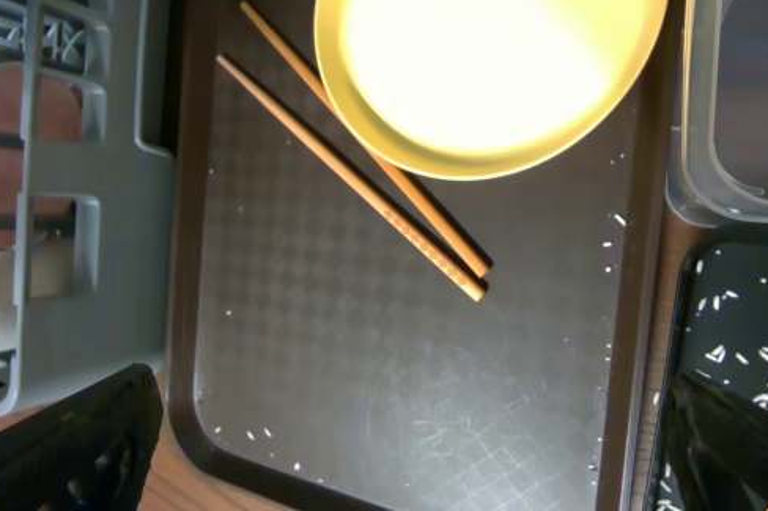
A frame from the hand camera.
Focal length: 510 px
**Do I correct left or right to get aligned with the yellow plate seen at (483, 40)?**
right

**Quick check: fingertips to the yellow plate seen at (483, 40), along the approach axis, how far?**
22.3 cm

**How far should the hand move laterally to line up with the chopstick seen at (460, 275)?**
3.0 cm right

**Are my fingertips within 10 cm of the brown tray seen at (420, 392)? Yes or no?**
no

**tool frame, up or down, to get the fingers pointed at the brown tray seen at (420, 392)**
down

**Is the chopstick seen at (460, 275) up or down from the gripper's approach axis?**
down

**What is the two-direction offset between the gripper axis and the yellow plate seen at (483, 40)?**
4.2 cm right, 4.8 cm up

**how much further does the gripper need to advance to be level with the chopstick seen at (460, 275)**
17.4 cm

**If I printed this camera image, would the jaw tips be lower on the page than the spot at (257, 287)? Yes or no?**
yes

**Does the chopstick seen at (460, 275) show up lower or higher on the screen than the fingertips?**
higher

